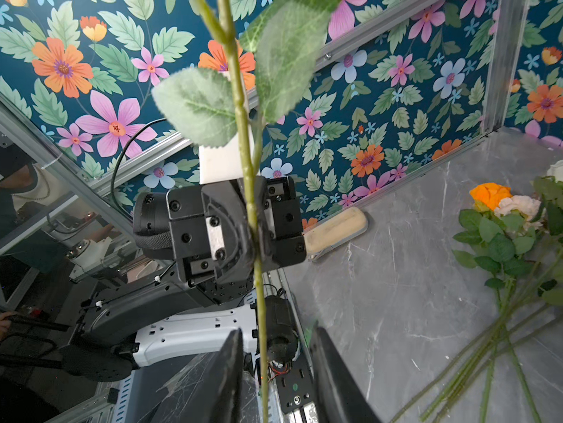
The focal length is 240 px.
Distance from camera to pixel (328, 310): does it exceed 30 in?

no

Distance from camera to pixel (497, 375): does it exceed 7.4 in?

yes

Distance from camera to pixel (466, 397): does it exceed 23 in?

no

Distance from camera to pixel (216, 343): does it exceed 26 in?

no

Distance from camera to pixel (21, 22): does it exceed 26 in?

no

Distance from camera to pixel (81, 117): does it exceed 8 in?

yes

